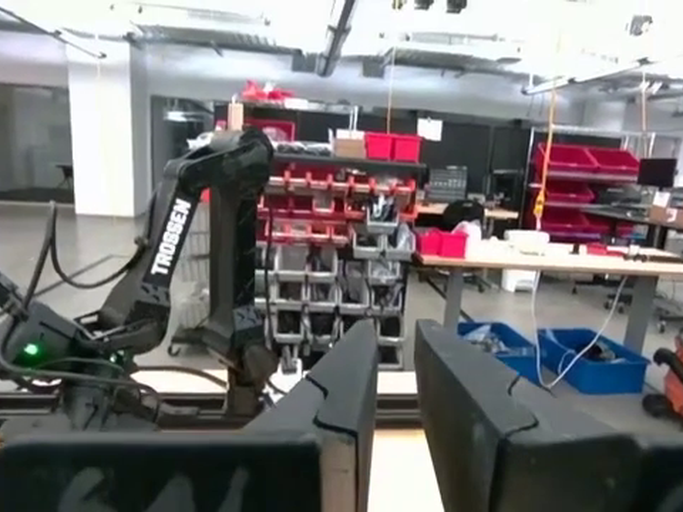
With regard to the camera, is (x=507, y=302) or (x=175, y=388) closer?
(x=175, y=388)

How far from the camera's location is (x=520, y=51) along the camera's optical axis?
15.411 ft

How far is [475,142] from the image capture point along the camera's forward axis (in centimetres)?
459.7

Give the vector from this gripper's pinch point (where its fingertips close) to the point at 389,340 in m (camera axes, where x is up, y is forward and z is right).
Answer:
(-0.418, 2.254, 0.235)

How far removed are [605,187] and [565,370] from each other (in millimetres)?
2629

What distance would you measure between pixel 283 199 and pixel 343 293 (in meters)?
0.562

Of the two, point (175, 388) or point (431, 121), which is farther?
point (431, 121)

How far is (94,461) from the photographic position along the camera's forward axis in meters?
0.035

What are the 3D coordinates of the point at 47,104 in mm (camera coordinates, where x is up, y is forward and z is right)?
(1657, 5012, -3213)

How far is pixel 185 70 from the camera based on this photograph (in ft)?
16.963

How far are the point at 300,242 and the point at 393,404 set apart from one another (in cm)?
159.4

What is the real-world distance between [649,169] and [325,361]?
4.927m

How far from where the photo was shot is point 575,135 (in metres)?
4.838

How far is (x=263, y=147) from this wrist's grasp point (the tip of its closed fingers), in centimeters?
51.7

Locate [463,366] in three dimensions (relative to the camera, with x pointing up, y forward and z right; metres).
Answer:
(-0.019, 0.078, 0.021)

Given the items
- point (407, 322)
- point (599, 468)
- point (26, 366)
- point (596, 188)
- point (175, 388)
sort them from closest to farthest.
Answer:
point (599, 468)
point (26, 366)
point (175, 388)
point (407, 322)
point (596, 188)

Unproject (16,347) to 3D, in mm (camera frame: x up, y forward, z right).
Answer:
(-89, 442, -314)

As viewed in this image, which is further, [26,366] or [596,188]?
[596,188]

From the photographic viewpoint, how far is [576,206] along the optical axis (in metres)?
4.380

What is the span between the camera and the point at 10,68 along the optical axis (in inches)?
191.11

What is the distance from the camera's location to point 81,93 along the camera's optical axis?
5.137m

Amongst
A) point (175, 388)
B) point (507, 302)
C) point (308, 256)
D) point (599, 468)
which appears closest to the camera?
point (599, 468)

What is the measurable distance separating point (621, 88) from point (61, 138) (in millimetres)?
6264

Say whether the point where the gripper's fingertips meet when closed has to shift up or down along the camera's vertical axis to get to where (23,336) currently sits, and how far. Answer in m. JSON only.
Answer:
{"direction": "down", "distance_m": 0.060}

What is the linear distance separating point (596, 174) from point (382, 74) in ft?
8.169

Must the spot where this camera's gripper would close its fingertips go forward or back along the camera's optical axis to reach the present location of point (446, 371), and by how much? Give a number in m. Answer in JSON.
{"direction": "back", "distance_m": 0.030}

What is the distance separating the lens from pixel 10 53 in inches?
189.55
